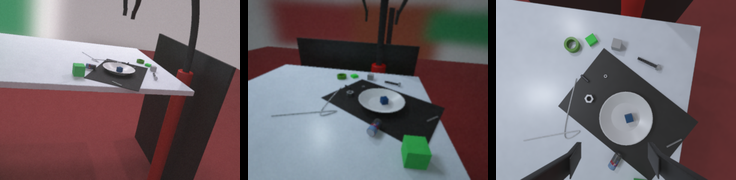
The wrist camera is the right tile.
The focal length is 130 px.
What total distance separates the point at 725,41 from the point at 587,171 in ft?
5.33

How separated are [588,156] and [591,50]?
0.36 meters

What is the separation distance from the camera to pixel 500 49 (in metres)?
0.45

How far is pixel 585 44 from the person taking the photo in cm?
43.7

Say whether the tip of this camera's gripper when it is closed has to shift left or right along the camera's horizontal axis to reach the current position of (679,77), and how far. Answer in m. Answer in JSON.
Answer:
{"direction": "right", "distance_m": 0.212}

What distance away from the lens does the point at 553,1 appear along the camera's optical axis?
0.70m

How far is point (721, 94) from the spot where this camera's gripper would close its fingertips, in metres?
1.51

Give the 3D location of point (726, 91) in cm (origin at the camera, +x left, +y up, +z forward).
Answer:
(-108.3, -1.7, 125.2)

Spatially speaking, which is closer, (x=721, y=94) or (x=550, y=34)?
(x=550, y=34)

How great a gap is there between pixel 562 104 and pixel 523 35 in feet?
0.92

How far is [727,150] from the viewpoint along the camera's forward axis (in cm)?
124.5

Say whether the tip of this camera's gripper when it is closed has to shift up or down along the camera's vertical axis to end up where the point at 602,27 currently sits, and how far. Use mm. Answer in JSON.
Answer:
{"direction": "up", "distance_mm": 288}

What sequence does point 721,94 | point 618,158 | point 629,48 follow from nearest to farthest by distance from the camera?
point 618,158, point 629,48, point 721,94

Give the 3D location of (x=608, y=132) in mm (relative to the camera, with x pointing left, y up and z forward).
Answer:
(25, -137, 410)

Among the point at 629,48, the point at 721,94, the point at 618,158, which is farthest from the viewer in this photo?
the point at 721,94

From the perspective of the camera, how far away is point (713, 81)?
1257mm

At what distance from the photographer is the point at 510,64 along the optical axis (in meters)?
0.45

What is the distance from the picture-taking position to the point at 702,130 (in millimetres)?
1255

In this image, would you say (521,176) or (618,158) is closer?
(618,158)

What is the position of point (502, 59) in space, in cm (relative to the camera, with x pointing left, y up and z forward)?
(39.9, 10.6, 44.7)

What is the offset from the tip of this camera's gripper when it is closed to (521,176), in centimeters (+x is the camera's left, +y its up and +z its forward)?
(32.6, -22.4, 28.5)

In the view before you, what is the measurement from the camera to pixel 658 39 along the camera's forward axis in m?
0.43

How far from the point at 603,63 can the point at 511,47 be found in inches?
12.96

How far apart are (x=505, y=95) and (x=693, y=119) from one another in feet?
2.12

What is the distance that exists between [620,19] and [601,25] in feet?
0.22

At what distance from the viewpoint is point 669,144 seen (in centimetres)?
41.7

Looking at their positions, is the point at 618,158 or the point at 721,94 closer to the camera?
the point at 618,158
